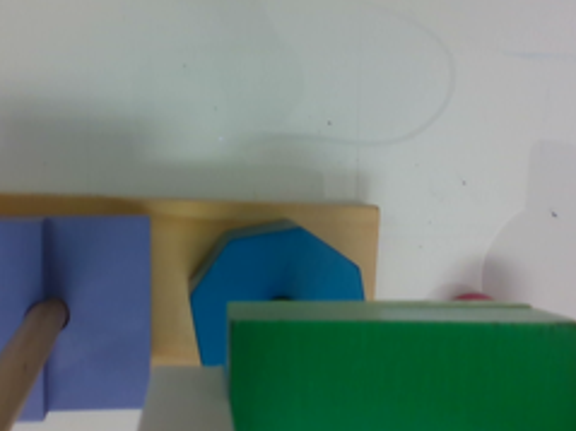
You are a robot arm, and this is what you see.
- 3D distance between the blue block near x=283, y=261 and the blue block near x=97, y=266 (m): 0.07
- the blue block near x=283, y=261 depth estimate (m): 0.29
